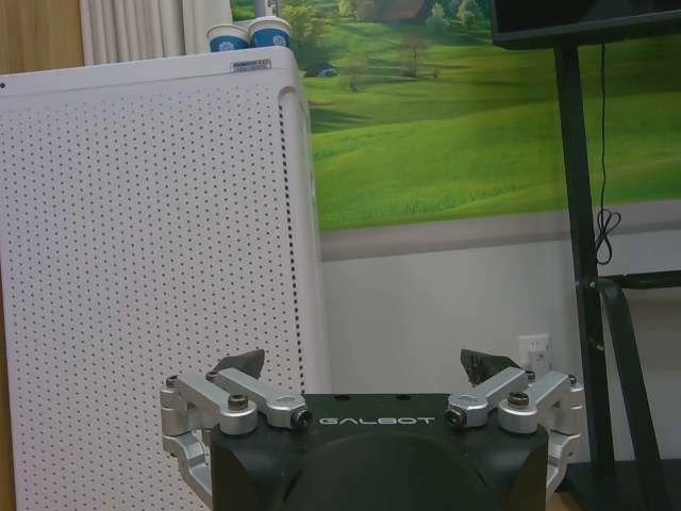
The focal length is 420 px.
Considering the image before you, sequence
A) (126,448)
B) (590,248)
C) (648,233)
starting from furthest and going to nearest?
1. (648,233)
2. (590,248)
3. (126,448)

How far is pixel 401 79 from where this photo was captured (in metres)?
1.185

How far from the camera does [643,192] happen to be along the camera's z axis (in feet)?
3.785

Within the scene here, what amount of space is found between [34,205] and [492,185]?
3.494 feet

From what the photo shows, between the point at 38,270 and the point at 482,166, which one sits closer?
the point at 38,270

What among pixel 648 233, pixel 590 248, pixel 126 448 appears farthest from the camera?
pixel 648 233

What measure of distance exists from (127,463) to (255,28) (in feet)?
2.786

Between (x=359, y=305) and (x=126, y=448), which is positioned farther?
(x=359, y=305)

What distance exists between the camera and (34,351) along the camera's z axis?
0.730 metres

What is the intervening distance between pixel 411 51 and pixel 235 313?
91.4cm

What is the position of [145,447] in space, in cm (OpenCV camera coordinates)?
(-34.1, 32.2, 72.0)

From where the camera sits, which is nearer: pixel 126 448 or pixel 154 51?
pixel 126 448

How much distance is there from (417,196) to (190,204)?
0.667 m

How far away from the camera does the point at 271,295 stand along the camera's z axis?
28.07 inches

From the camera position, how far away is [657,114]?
3.781ft

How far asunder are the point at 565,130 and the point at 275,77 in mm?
761

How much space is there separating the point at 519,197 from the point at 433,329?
1.450ft

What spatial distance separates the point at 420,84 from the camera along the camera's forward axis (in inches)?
46.55

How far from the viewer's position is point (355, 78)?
119.1cm

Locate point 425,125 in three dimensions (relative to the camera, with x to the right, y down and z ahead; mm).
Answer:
(235, -386, 1181)

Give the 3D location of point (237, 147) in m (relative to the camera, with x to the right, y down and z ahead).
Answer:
(-0.179, -0.196, 0.718)

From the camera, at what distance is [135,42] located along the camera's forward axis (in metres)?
1.077

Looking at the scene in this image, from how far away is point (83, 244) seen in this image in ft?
2.387
